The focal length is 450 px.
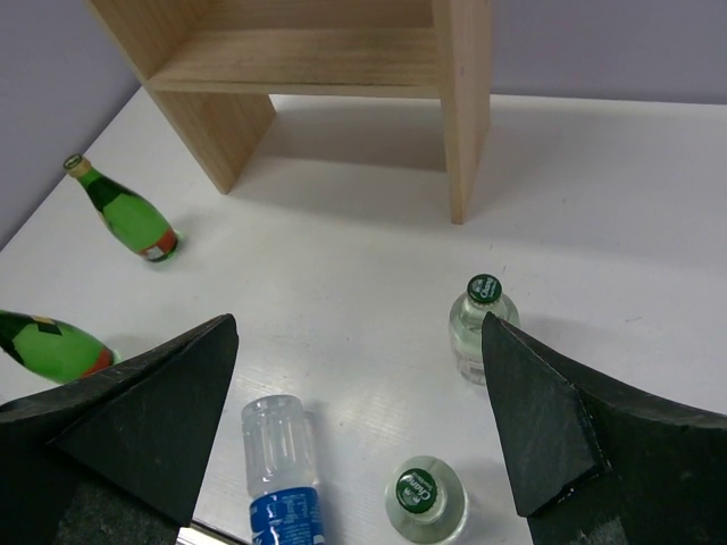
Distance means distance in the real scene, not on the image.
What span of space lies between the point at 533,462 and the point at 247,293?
1.820 ft

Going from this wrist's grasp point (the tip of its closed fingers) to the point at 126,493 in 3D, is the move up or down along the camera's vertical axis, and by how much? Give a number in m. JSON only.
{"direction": "down", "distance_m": 0.024}

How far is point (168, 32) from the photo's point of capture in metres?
0.568

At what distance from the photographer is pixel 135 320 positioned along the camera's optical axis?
2.065 feet

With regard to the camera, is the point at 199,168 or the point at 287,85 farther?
the point at 199,168

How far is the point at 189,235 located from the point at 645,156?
2.197 feet

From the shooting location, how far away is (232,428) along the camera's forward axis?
1.689ft

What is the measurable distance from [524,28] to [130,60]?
0.523 meters

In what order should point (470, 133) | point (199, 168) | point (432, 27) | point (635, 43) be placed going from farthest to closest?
1. point (199, 168)
2. point (635, 43)
3. point (470, 133)
4. point (432, 27)

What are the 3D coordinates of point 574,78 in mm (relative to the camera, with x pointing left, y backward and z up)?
(-303, -664, 287)

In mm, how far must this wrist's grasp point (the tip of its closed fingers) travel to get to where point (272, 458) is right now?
343

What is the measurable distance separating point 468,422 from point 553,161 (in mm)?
383

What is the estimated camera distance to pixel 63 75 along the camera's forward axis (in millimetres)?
833

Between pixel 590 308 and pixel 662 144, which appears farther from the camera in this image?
pixel 662 144

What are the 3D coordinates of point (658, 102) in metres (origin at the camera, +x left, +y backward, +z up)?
(-0.415, -0.641, 0.243)

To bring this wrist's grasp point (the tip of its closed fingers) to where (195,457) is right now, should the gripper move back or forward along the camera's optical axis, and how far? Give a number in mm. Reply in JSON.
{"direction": "back", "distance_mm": 34}

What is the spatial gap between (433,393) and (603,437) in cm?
43.4

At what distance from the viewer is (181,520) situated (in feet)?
0.353

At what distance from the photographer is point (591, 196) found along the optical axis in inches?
22.85

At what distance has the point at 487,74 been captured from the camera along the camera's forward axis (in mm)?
591

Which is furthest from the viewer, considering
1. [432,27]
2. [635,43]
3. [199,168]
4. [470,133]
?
[199,168]

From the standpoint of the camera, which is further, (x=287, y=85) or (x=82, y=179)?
(x=82, y=179)

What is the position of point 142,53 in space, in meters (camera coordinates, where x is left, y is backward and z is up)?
(0.280, -0.540, 0.264)

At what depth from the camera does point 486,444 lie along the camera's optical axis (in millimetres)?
450

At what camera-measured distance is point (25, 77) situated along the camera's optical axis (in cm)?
77.5

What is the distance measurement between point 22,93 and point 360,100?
59.2 cm

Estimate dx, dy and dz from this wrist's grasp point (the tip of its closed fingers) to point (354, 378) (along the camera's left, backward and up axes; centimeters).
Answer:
(1.5, -36.7, -10.7)
